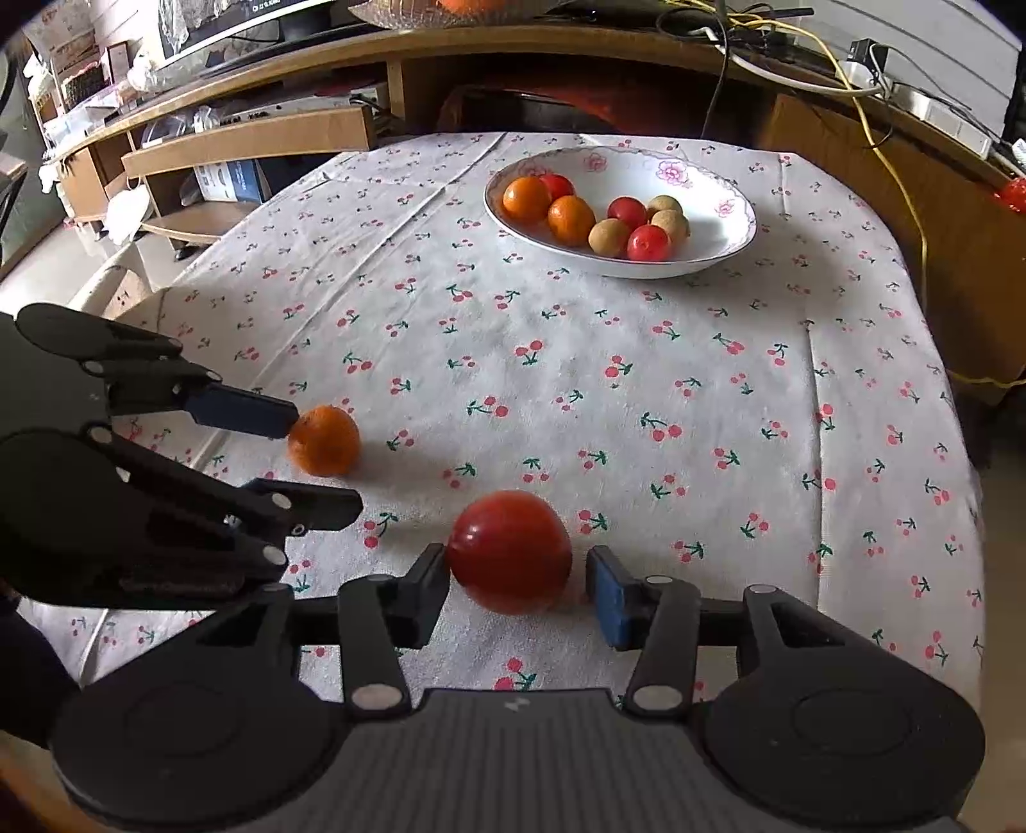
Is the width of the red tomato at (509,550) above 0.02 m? yes
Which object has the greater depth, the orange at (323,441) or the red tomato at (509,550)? The orange.
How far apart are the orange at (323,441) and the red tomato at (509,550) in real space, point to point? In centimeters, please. Straight line: 10.4 cm.
